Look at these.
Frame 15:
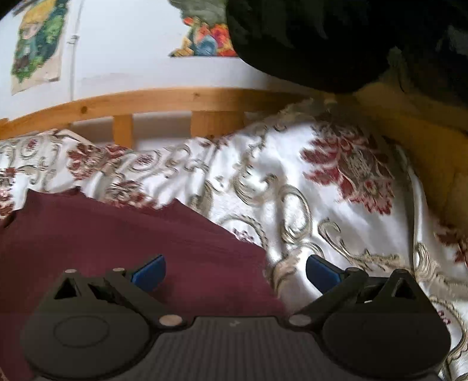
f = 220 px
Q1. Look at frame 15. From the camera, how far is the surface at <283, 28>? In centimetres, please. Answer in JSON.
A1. {"answer_cm": 20.4}

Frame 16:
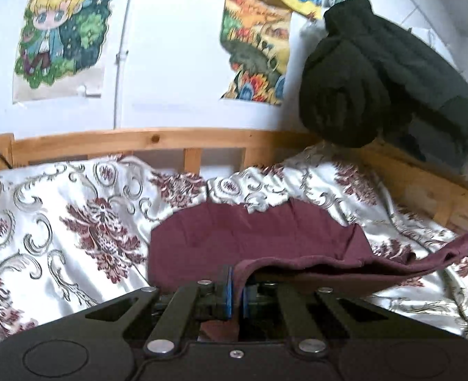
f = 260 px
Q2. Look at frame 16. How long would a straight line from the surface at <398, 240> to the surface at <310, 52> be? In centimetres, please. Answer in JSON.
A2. {"answer_cm": 70.3}

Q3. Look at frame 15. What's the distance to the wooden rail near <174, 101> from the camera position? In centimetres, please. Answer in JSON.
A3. {"answer_cm": 43.7}

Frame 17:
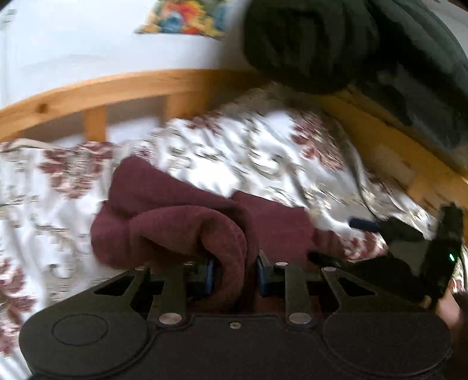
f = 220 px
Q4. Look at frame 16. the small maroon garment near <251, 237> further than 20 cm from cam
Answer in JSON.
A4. {"answer": true}

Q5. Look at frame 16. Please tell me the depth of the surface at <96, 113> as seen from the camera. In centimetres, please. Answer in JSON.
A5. {"answer_cm": 58.0}

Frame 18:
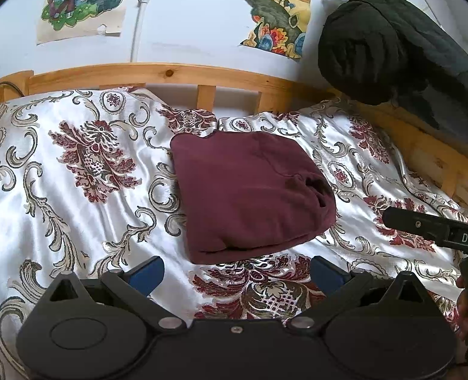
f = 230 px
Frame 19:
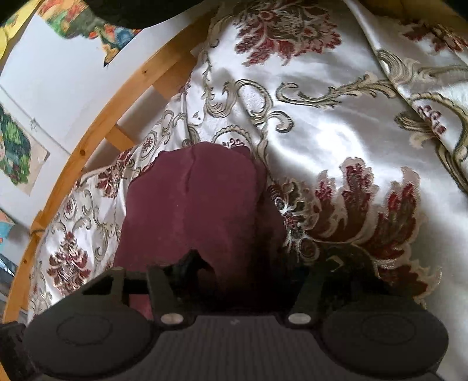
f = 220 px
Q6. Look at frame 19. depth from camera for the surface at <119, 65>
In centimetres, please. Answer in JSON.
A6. {"answer_cm": 41.5}

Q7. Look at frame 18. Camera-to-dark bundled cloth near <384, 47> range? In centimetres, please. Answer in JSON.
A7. {"answer_cm": 36.6}

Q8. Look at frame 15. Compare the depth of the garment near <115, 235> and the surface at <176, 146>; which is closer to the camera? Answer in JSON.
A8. {"answer": "garment near <115, 235>"}

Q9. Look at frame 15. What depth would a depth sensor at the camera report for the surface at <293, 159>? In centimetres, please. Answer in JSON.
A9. {"answer_cm": 28.9}

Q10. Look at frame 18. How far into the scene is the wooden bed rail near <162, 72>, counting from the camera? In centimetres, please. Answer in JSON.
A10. {"answer_cm": 48.4}

